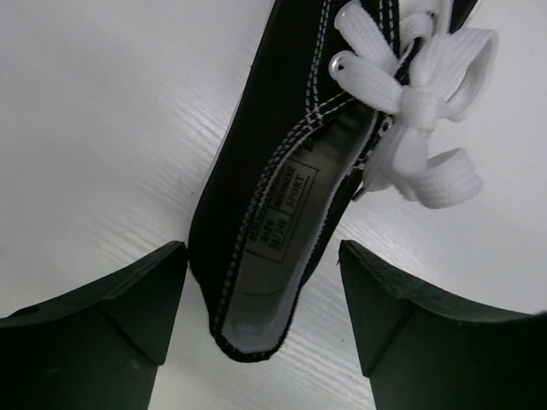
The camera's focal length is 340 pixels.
Distance from camera: which is greater, the table at (102,102) or the point at (432,323)?
A. the table at (102,102)
B. the point at (432,323)
-> A
Distance from camera: which is greater, the point at (474,198) or the point at (246,327)?
A. the point at (246,327)
B. the point at (474,198)
-> B
Depth estimate for the point at (38,178), please.
A. 11.5 inches
B. 20.4 inches
C. 6.5 inches
-> C
please estimate depth for the point at (76,214)
A. 10.2 inches
B. 15.7 inches
C. 24.1 inches
D. 6.6 inches
-> D
How far apart, point to point, are the table at (102,102) and the point at (432,323)?
A. 4.2 inches
B. 6.8 inches
-> B
Say the depth of the point at (208,107).
A. 67.1 inches
B. 6.7 inches
C. 31.1 inches
D. 14.4 inches
-> B
